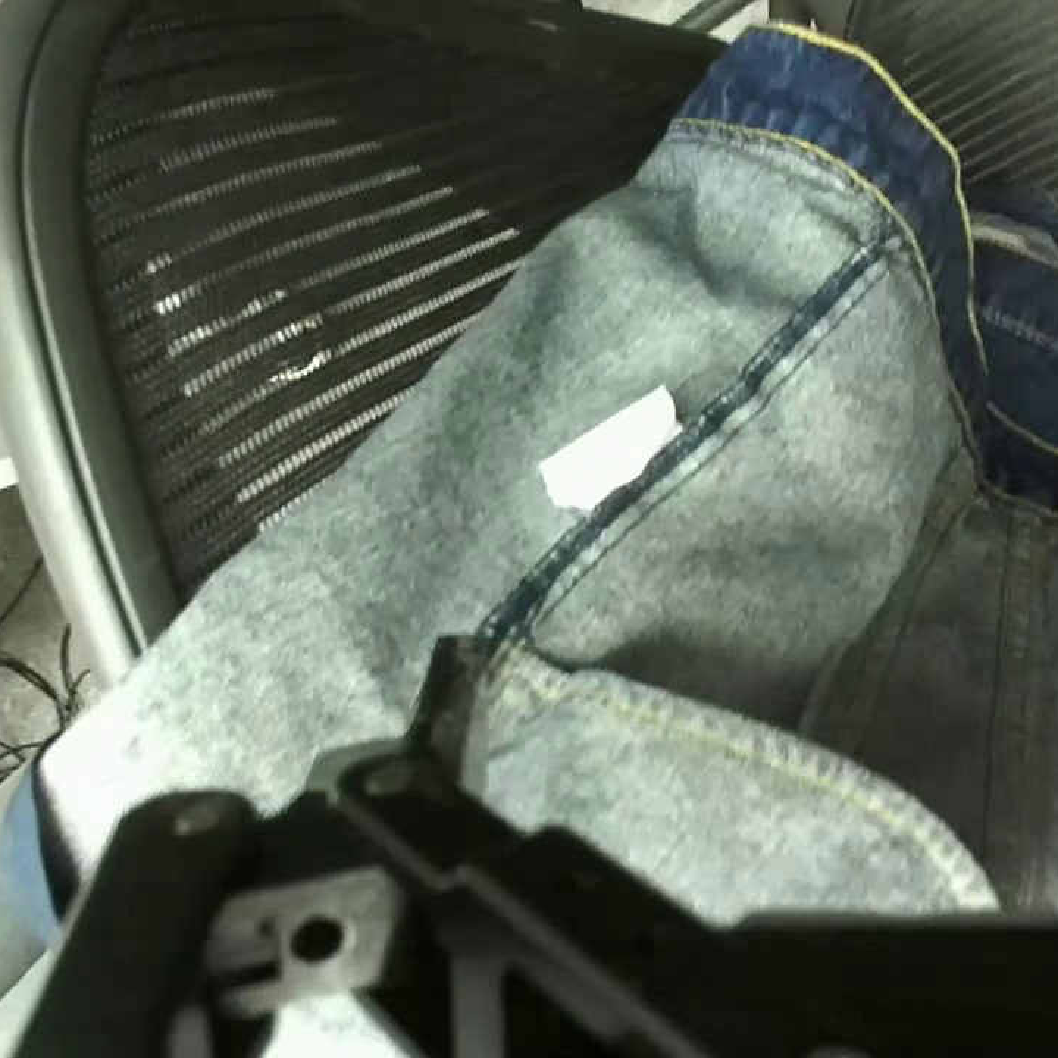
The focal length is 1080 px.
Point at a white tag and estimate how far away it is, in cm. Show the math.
Pixel: (601, 460)
Edge pixels: (550, 496), (675, 413)
Size in pixels = √((675 − 550)² + (496 − 413)²) = 150 px
Actual size ≈ 4.3 cm
Distance from the camera = focal length × actual size / size in pixels = 1080 × 4.3 / 150 = 31.0 cm
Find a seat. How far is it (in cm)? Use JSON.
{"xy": [269, 174], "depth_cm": 29.2}
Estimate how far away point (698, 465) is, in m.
0.299
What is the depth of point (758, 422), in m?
0.306
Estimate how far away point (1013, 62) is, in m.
0.641
